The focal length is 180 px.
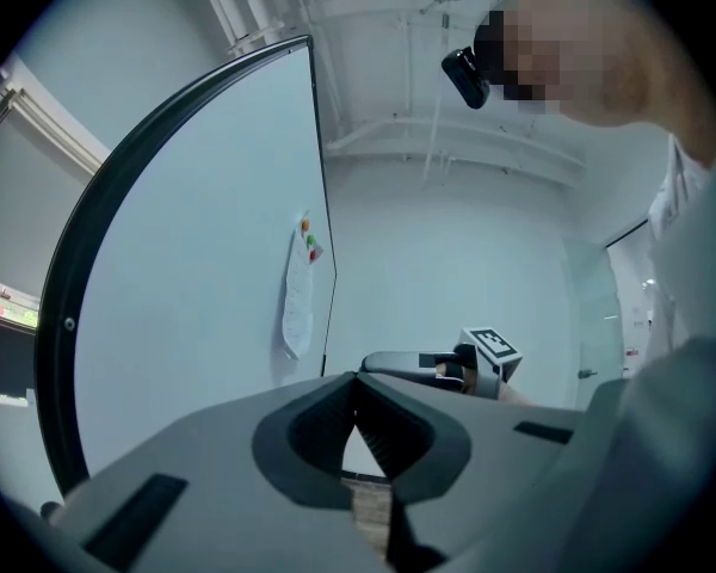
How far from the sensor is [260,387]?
241mm

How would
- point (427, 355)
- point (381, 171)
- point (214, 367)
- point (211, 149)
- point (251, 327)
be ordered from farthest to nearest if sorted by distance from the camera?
point (381, 171)
point (251, 327)
point (427, 355)
point (214, 367)
point (211, 149)

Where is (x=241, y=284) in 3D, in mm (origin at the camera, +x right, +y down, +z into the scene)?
(-129, -2, 179)

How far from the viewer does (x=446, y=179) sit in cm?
195.8

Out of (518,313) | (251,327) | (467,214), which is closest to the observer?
(251,327)

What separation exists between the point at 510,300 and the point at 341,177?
2.373 meters

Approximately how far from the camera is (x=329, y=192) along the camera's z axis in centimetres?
204.9

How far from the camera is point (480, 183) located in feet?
6.222

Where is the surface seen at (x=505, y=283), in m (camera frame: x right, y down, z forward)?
(1.416, -0.025, 1.467)

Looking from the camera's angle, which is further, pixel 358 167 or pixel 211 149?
pixel 358 167

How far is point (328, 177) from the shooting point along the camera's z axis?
2.166 m

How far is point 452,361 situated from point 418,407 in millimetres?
147

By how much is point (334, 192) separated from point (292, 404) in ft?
7.625

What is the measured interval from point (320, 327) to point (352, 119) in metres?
2.380

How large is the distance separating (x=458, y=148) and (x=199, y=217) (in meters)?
2.554

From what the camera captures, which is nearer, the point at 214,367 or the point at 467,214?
the point at 214,367

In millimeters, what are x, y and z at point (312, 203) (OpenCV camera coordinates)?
(-111, -202, 405)

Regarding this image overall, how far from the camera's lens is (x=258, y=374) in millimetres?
233

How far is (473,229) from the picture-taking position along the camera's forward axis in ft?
5.531

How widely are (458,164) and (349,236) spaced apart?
1.940 metres

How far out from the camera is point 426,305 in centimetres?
149.1

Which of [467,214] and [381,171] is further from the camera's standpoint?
[381,171]

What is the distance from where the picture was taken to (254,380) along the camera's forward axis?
22.3 centimetres
